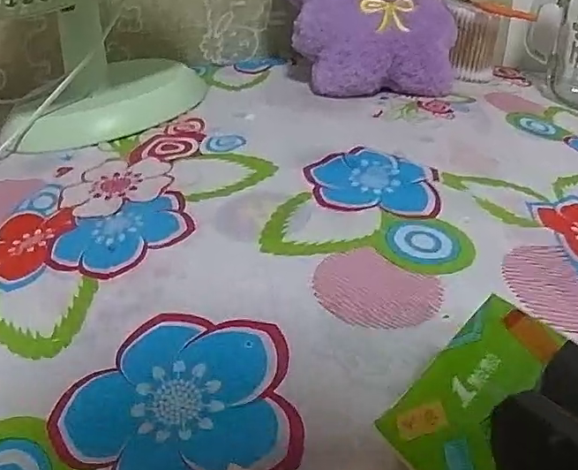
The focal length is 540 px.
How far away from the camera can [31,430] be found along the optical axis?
0.162m

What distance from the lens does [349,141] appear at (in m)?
0.349

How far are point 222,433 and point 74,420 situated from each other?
5.2cm

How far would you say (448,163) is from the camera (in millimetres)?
325

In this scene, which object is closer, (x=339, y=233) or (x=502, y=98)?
(x=339, y=233)

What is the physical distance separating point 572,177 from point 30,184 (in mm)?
344

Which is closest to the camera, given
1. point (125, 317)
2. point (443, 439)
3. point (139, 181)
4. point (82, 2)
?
point (443, 439)

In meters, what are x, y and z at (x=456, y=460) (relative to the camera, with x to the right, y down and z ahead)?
(0.042, 0.054, 0.121)

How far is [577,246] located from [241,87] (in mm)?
303

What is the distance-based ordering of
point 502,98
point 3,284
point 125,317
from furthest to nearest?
point 502,98 > point 3,284 > point 125,317

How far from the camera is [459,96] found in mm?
445

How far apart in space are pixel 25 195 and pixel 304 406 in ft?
0.766

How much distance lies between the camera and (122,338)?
199mm

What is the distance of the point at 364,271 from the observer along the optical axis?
0.229 metres

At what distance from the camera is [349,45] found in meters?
0.408

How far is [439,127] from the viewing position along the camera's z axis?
378 mm

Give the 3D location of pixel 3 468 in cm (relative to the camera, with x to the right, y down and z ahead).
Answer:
(-9.6, 7.0, 14.9)

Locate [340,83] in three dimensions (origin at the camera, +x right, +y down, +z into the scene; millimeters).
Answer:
(38, -121, 417)

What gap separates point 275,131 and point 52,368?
228mm

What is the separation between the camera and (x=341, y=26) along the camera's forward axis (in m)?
0.407

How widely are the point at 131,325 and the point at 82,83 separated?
26.8cm

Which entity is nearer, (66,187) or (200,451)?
(200,451)

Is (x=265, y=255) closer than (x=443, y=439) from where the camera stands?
No
